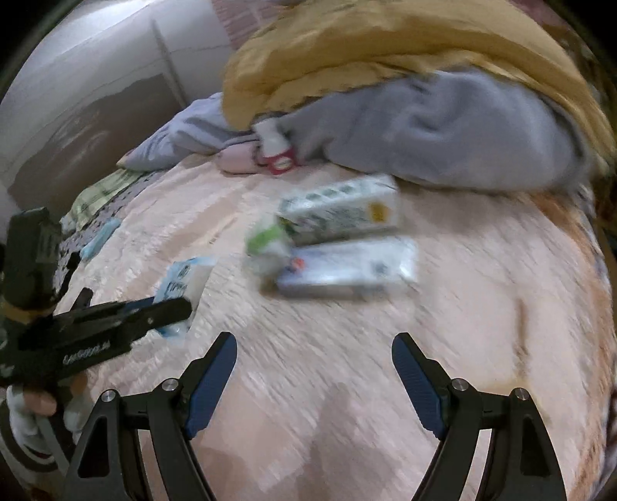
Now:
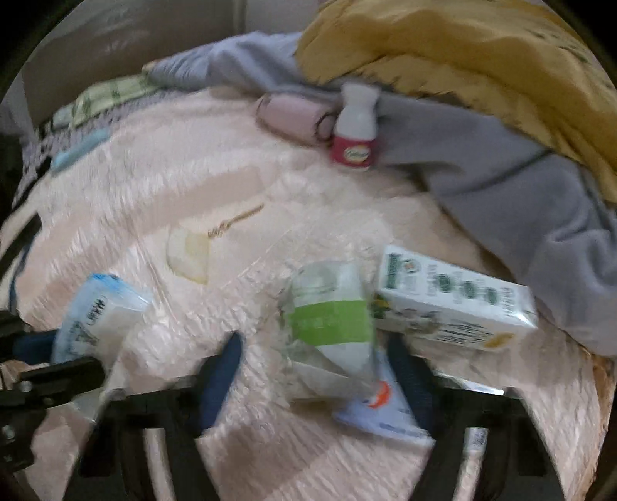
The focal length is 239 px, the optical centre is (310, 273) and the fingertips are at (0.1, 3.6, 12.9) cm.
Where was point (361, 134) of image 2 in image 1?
[279, 150]
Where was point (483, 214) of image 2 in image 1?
[357, 152]
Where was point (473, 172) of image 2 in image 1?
[340, 132]
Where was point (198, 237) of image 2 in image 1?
[203, 247]
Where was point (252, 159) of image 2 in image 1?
[221, 194]
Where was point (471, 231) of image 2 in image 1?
[359, 167]
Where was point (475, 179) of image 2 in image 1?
[344, 135]
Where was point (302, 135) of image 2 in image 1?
[248, 168]
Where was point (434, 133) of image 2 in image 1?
[311, 126]
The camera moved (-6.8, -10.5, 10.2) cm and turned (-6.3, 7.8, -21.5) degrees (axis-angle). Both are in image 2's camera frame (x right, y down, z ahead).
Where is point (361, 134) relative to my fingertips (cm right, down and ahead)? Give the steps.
Match in image 1: (279, 150)
Lens distortion: too large to triangulate
Estimated depth ≈ 23.0 cm
Right of the camera ≈ 5.7 cm
Down from the camera ≈ -15.6 cm
From the fingertips = (right, down, depth) - fingertips = (5.7, -15.6, 23.0) - (0.1, 3.6, 12.9) = (5.6, -19.2, 10.1) cm
Between the fingers? no
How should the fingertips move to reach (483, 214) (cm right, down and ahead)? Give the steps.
Match in image 1: (357, 152)
Lens distortion: too large to triangulate
Estimated depth ≈ 16.5 cm
Right of the camera ≈ 15.3 cm
Down from the camera ≈ -5.2 cm
From the fingertips = (right, down, depth) - fingertips = (15.3, -5.2, 16.5) - (0.1, 3.6, 12.9) = (15.2, -8.8, 3.6) cm
Between the fingers? no
